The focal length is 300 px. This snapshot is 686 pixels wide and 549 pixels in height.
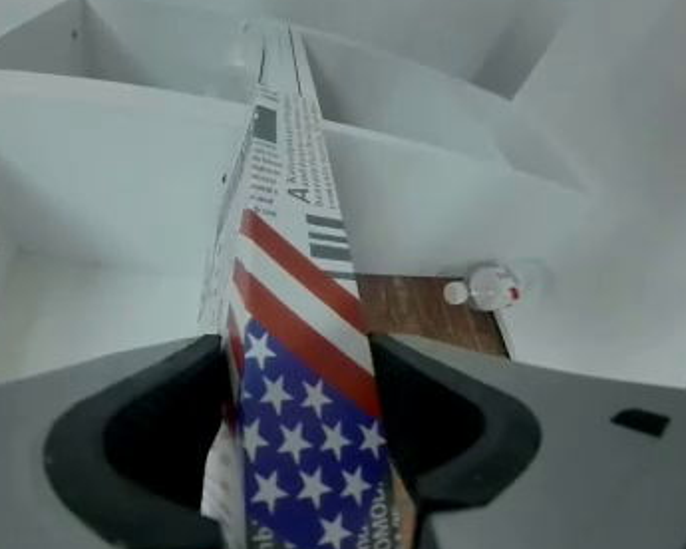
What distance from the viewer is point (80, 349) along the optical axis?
9.89 inches

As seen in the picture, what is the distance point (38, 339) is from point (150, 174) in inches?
9.13

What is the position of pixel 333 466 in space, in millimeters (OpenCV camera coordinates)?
(-1, 54, 83)

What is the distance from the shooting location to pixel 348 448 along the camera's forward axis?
0.088 m

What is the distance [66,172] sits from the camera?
0.174 m

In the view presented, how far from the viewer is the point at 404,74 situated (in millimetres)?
431

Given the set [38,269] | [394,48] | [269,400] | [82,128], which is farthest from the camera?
[394,48]

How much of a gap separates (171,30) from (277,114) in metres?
0.360

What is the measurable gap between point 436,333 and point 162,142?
0.503 m

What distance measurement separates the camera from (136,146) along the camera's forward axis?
173 mm

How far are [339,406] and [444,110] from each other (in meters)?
0.498

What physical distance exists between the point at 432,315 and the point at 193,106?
0.503 meters

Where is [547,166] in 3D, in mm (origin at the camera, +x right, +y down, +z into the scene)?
(407, -186, 516)

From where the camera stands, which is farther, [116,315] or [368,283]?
[368,283]

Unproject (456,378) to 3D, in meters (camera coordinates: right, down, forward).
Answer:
(0.031, 0.029, 0.084)

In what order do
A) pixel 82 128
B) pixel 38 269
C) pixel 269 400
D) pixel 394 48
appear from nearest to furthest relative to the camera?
pixel 269 400, pixel 82 128, pixel 38 269, pixel 394 48

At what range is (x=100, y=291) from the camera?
0.284 metres

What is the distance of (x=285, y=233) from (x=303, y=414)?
0.203ft

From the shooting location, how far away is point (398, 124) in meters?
0.521

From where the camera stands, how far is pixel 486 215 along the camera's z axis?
0.371 metres

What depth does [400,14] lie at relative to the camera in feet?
1.893

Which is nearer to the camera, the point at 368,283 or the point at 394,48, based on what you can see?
the point at 368,283

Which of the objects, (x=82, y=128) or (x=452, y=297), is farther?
(x=452, y=297)
